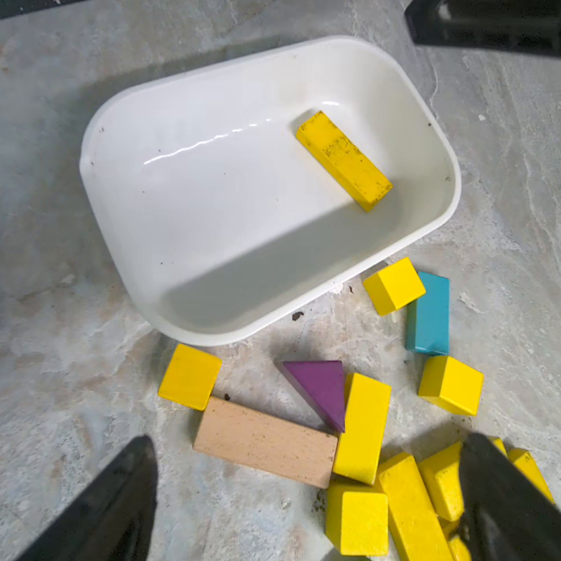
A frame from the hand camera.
> If a tool must reach the teal block at column 427, row 312 from the side facing the purple triangle, is that right or left, from the camera's view?
A. left
B. right
A
> If the frame stays fixed, which way must the picture move to put the teal block at column 427, row 312 in the centre, left or right?
A. right
B. left
B
